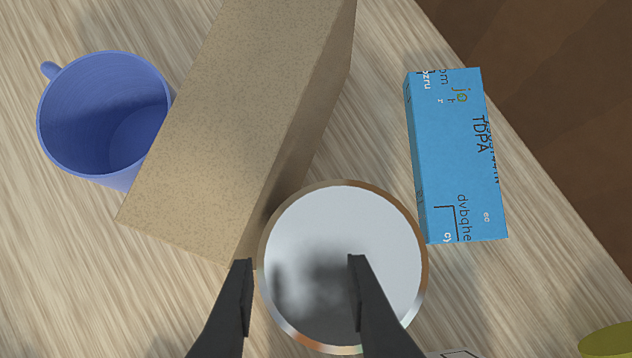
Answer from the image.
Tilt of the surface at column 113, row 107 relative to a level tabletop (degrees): 88
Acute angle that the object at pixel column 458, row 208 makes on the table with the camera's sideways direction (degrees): 86
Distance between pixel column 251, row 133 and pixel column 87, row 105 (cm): 14.6
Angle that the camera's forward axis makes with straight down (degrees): 13
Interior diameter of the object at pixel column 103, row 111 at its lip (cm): 7.1
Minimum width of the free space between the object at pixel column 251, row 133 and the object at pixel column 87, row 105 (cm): 1.5
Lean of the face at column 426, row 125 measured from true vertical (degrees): 90
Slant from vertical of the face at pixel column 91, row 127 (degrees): 2
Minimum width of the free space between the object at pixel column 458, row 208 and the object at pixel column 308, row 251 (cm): 2.2
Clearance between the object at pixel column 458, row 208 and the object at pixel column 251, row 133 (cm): 4.1
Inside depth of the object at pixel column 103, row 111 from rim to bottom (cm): 7.1
